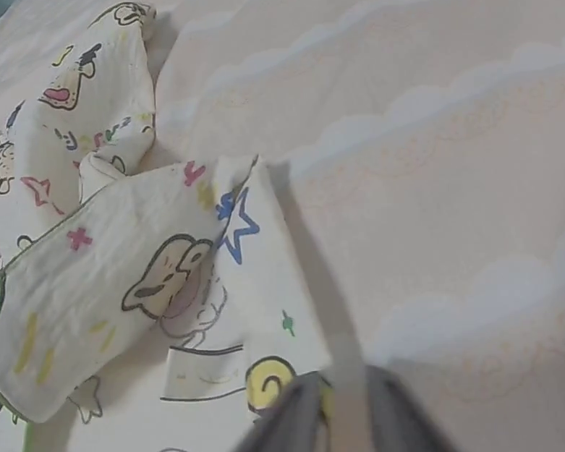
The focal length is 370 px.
From the camera's viewpoint, the closer of point (402,30) and point (213,333) is point (213,333).
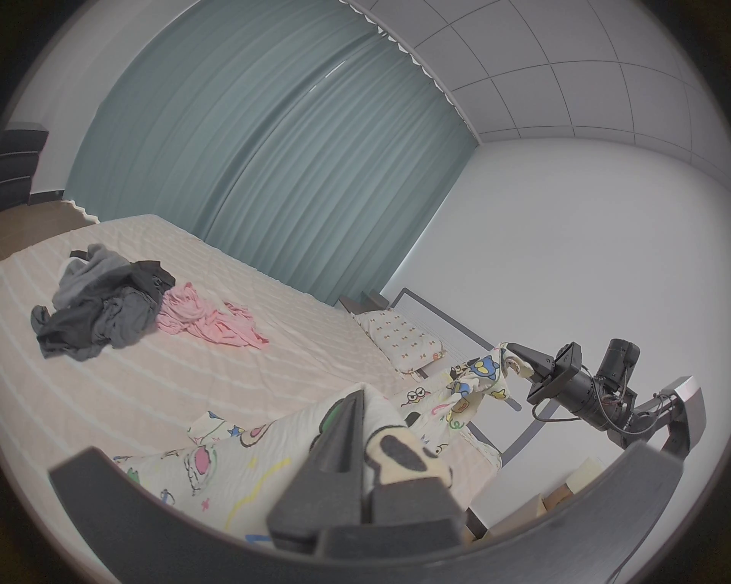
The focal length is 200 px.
From the camera's viewpoint, the closer of point (326,337) and point (418,134) is point (326,337).
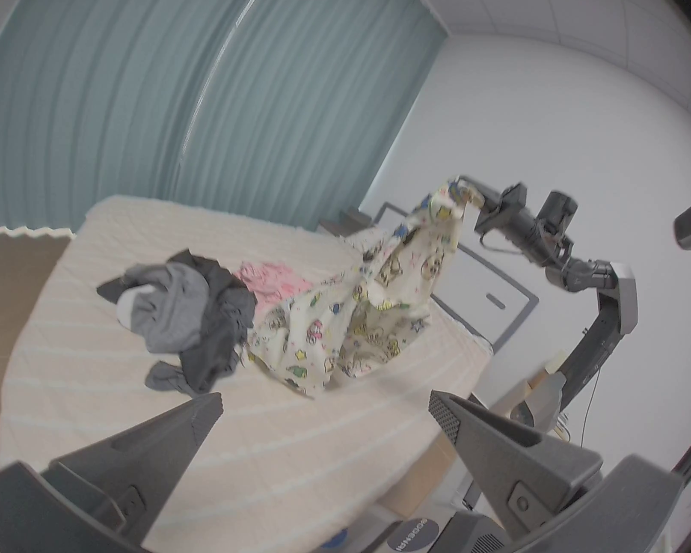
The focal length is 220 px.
From the camera's viewpoint, the closer of point (215,234) and point (520,278) is point (215,234).
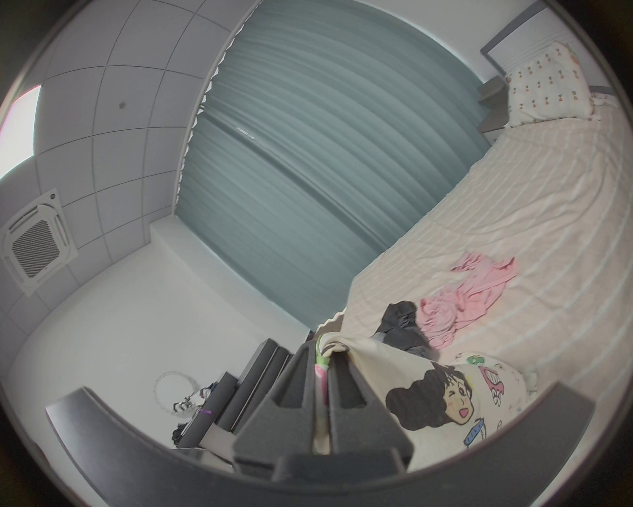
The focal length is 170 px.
From the camera's viewpoint, the closer of point (286,194) and point (213,197) is point (286,194).
